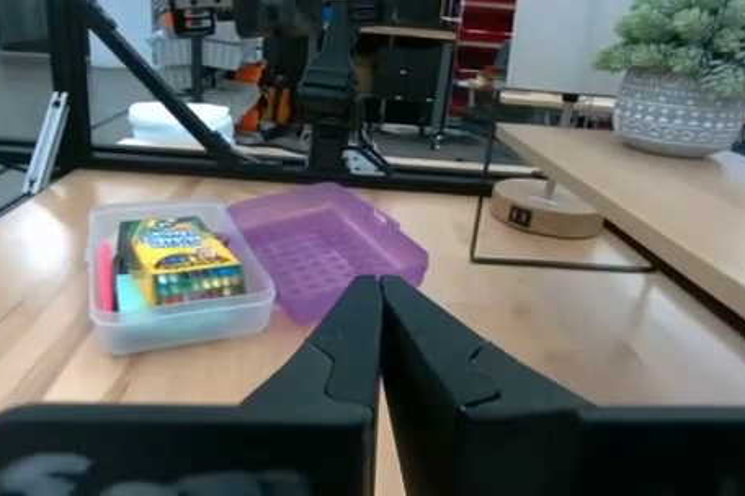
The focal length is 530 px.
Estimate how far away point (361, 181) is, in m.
0.740
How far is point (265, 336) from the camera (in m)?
0.397
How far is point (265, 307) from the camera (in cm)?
38.4
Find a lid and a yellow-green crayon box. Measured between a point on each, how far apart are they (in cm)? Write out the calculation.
Lid: at (142, 115), depth ~ 222.2 cm
Yellow-green crayon box: at (185, 268), depth ~ 39.4 cm
Difference in the image plane ~ 78.9 cm
Depth difference = 222.2 - 39.4 = 182.8 cm
Distance = sqrt(difference in the image plane**2 + depth difference**2) = sqrt(78.9**2 + 182.8**2) = 199.1 cm
